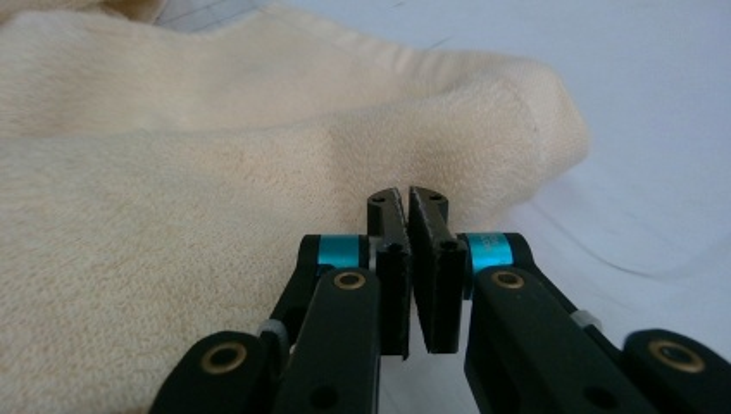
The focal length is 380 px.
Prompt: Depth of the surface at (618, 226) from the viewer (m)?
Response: 0.131

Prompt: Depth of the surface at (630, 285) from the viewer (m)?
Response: 0.119

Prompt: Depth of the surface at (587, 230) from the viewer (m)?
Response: 0.131

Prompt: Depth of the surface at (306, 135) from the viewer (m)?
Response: 0.142

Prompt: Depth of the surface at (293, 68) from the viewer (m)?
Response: 0.187

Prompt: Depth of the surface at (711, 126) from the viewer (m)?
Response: 0.151

